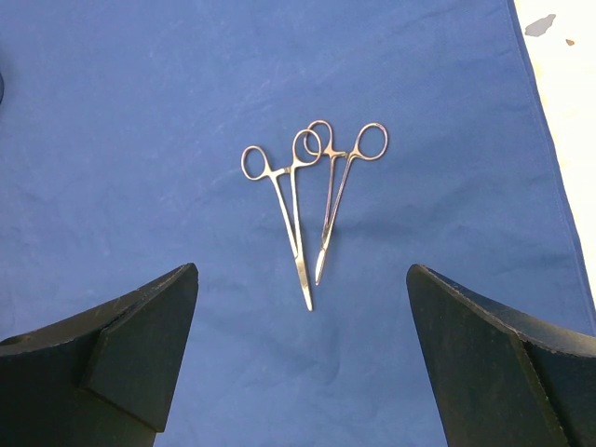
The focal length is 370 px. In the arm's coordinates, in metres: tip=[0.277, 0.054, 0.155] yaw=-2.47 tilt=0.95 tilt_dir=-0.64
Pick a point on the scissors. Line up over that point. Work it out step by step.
Scissors: at (294, 235)
Going straight down, the gripper lands at: (363, 258)
Error right in the picture ~ -0.054 m
Error up in the picture ~ 0.017 m
Picture right, in the arm's axes = (cos(yaw), sin(yaw)) = (cos(-2.47), sin(-2.47)) = (-0.783, -0.622)
Picture up, in the arm's axes = (-sin(yaw), cos(yaw)) = (0.622, -0.783)
Move = error right * picture right + error up * picture up = -0.054 * (-0.783, -0.622) + 0.017 * (0.622, -0.783) = (0.053, 0.020) m
Goal = tip + move = (0.277, 0.054) + (0.053, 0.020) = (0.330, 0.074) m
Distance to move = sqrt(0.053**2 + 0.020**2) = 0.057 m
Lined up before the move (within 0.02 m)? 0.057 >= 0.02, so no
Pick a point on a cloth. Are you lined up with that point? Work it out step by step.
Cloth: at (137, 100)
Going straight down, the gripper lands at: (363, 258)
Error right in the picture ~ -0.212 m
Error up in the picture ~ 0.145 m
Picture right, in the arm's axes = (cos(yaw), sin(yaw)) = (cos(-2.47), sin(-2.47)) = (-0.783, -0.622)
Picture up, in the arm's axes = (-sin(yaw), cos(yaw)) = (0.622, -0.783)
Move = error right * picture right + error up * picture up = -0.212 * (-0.783, -0.622) + 0.145 * (0.622, -0.783) = (0.256, 0.018) m
Goal = tip + move = (0.277, 0.054) + (0.256, 0.018) = (0.533, 0.072) m
Distance to move = sqrt(0.256**2 + 0.018**2) = 0.257 m
Lined up (within 0.02 m)? 0.257 >= 0.02, so no
